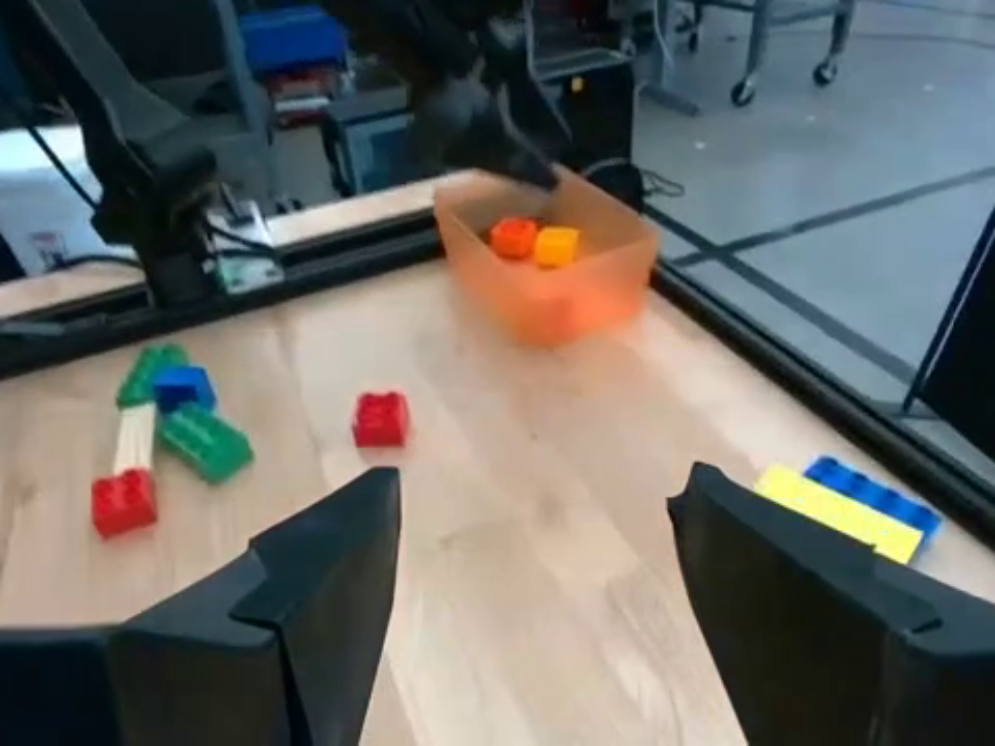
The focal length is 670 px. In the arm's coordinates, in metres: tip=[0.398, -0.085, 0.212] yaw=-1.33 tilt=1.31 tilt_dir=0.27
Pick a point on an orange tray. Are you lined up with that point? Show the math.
Orange tray: at (552, 303)
Going straight down, the gripper lands: below the image
Offset right in the image ≈ 0.025 m
Offset up in the image ≈ 0.351 m
Image right, in the arm's axes = (cos(yaw), sin(yaw)) = (cos(-1.33), sin(-1.33)) = (0.238, -0.971)
Image up, in the arm's axes = (-sin(yaw), cos(yaw)) = (0.971, 0.238)
Move = offset right · image right + offset up · image up = 0.025 · (0.238, -0.971) + 0.351 · (0.971, 0.238) = (0.347, 0.059) m
Target = tip + move = (0.398, -0.085) + (0.347, 0.059) = (0.745, -0.026) m
Length of the move = √(0.347² + 0.059²) = 0.352 m
Lined up (within 0.02 m)? 0.352 ≥ 0.02, so no
